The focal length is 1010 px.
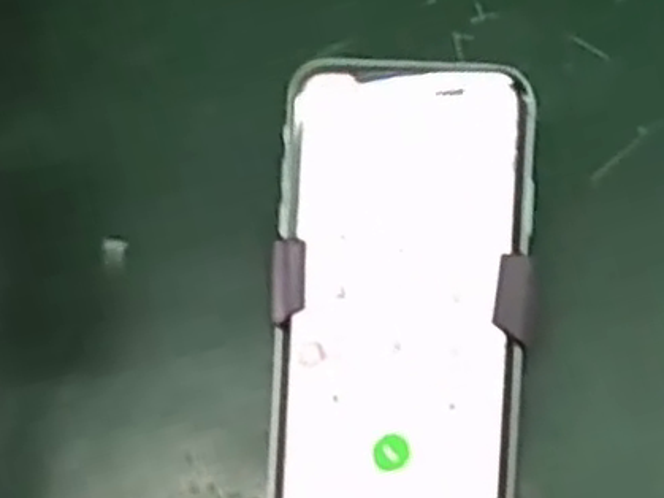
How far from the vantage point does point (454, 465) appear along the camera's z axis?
0.996 feet

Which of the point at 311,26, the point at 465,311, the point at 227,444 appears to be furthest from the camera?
the point at 311,26

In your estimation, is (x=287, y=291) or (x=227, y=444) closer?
(x=287, y=291)

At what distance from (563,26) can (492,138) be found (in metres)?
0.09

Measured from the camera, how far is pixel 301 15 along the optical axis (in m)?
0.38

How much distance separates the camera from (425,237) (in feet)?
1.02

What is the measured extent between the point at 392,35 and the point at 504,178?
0.308 ft

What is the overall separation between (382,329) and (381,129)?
2.42 inches

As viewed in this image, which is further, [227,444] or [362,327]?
[227,444]

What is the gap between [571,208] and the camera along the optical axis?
34.9 cm

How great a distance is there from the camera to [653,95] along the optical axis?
35.7 cm

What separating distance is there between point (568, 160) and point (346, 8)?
0.10 metres

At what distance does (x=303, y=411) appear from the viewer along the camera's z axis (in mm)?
312

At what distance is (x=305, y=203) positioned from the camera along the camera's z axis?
1.036 ft

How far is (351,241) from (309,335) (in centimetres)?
3.2

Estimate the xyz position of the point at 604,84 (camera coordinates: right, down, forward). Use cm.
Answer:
(9.8, -5.9, 36.0)

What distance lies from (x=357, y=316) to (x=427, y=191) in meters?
0.04

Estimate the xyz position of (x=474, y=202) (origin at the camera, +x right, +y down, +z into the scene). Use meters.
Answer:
(0.044, -0.014, 0.308)

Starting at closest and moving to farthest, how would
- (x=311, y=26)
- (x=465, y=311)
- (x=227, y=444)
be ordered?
1. (x=465, y=311)
2. (x=227, y=444)
3. (x=311, y=26)

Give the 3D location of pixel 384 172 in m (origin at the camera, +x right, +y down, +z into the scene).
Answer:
(0.016, -0.024, 0.313)

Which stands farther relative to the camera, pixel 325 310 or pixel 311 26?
pixel 311 26

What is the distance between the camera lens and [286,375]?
12.32 inches

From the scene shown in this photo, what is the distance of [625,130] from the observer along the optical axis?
35.4cm
